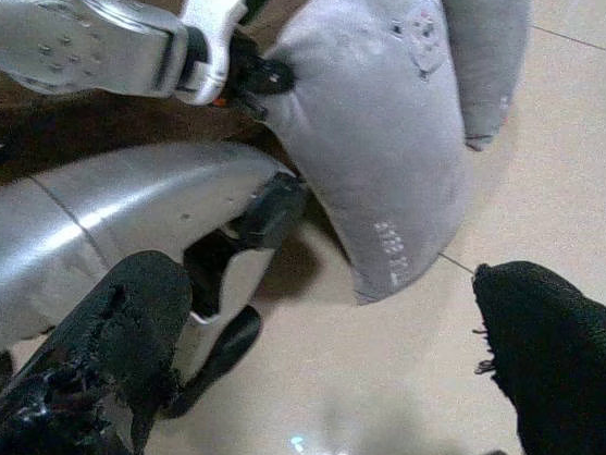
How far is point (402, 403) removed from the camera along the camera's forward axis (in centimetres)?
60.4

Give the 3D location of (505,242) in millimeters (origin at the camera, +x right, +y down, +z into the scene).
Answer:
(314, 23, 686)

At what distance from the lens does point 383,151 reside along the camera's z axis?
1.605ft

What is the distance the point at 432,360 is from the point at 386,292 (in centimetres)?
11.6

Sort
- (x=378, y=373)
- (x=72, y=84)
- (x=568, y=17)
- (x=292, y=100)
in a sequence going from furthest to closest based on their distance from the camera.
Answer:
(x=568, y=17)
(x=378, y=373)
(x=292, y=100)
(x=72, y=84)

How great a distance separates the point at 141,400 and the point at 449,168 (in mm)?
552

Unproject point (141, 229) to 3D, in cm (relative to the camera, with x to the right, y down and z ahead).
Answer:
(-12.1, 0.2, 33.3)

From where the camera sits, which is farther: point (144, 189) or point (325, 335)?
point (325, 335)

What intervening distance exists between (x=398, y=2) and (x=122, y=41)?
289mm

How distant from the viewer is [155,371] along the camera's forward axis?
0.079 metres

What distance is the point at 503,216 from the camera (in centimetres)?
70.5

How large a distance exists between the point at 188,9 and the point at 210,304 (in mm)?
321

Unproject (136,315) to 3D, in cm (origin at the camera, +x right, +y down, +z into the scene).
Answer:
(-3.0, 1.6, 7.8)

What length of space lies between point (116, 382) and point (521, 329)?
0.074 meters

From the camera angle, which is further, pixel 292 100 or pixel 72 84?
pixel 292 100

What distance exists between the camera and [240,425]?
615 millimetres

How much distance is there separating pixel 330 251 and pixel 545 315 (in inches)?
25.20

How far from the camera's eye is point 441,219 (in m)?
0.621

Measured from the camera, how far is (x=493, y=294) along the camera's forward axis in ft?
0.312

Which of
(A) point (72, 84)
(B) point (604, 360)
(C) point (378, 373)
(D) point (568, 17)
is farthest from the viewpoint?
(D) point (568, 17)

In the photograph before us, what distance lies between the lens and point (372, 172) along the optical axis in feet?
1.646

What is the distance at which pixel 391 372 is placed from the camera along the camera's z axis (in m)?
0.625

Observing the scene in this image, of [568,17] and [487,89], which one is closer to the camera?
[487,89]
